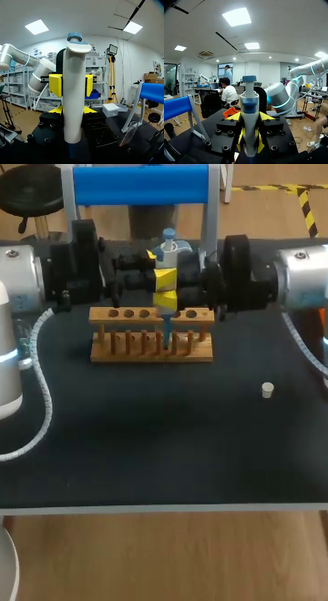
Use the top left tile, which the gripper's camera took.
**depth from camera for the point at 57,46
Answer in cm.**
I'd estimate 228.1cm.

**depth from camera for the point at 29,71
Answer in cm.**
193.4cm or so.

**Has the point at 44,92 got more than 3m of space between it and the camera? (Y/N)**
N.

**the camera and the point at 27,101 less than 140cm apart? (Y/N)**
N.

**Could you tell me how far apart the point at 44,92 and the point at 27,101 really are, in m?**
Estimated: 0.906m.

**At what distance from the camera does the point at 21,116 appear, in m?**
Somewhere near 1.334m.

